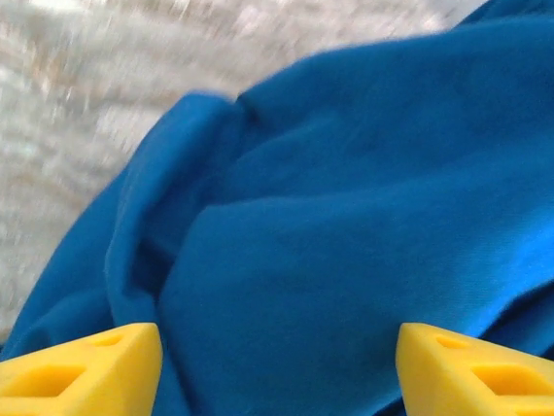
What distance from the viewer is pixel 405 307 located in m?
0.098

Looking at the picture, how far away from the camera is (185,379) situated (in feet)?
0.356

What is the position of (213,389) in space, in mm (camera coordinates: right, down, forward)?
(-18, 51, 107)

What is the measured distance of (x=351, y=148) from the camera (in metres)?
0.132

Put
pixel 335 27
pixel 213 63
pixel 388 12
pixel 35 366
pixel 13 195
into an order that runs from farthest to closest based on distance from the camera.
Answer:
1. pixel 388 12
2. pixel 335 27
3. pixel 213 63
4. pixel 13 195
5. pixel 35 366

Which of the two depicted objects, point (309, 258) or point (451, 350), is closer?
point (451, 350)

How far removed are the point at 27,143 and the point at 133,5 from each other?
150 mm

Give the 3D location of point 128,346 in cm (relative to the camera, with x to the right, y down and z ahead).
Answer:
(-3.0, 2.8, 7.7)

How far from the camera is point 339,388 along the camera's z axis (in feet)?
0.337

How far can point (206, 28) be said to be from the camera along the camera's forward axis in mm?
336

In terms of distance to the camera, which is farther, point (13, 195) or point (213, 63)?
point (213, 63)

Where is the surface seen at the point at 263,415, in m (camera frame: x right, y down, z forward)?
(-0.004, 0.057, 0.105)

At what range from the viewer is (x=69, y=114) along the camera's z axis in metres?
0.250

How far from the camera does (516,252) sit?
0.096 m

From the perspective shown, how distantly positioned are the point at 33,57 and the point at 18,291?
155 millimetres

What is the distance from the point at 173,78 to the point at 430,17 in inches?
17.68

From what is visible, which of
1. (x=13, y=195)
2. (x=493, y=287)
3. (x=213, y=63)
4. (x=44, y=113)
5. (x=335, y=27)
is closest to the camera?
(x=493, y=287)

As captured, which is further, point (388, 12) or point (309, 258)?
point (388, 12)

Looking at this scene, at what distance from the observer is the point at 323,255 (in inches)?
4.17

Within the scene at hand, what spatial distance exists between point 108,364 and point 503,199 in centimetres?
9.9

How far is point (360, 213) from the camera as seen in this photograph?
0.106 m

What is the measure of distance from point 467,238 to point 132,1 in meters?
0.321
